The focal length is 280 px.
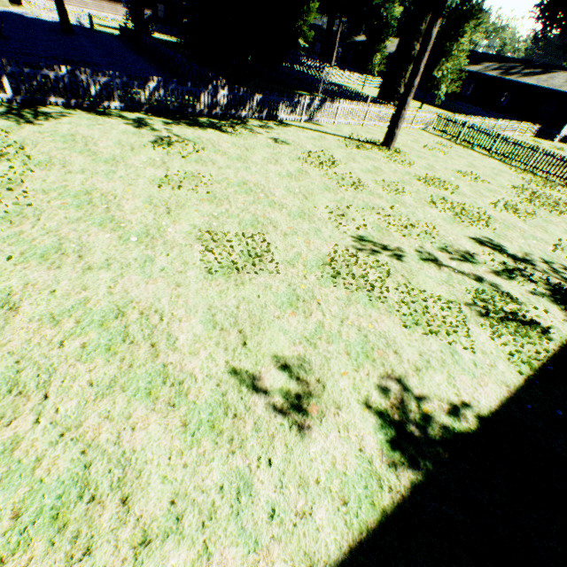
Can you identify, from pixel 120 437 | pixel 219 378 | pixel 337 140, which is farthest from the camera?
pixel 337 140

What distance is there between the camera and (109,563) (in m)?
2.37

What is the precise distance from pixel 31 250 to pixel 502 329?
8713 mm

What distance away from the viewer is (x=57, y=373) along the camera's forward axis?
11.3 feet

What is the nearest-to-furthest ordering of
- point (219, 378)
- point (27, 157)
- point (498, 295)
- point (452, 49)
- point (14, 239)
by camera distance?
1. point (219, 378)
2. point (14, 239)
3. point (498, 295)
4. point (27, 157)
5. point (452, 49)

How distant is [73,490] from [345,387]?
3185 mm

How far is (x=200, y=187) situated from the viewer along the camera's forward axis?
25.7 ft

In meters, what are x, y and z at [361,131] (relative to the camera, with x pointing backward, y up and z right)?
(-17.47, 9.36, 4.83)

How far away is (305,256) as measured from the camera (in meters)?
6.27

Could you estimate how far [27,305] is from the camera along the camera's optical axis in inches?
160

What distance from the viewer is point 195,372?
378 cm

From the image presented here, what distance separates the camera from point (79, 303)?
4.25 metres

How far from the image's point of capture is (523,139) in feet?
96.6

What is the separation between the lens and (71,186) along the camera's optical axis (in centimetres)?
666

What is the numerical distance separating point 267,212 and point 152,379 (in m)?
5.13

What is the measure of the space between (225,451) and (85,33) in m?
42.1

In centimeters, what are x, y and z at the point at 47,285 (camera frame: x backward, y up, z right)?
(-439, -3, -366)

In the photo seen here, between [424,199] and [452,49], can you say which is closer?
[424,199]

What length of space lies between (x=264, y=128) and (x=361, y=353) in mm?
12930

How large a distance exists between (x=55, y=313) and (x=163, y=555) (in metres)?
3.35

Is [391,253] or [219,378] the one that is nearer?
[219,378]

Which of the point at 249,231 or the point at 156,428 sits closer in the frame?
the point at 156,428

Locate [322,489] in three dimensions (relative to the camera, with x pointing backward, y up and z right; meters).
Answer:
(-3.05, -2.22, 0.42)
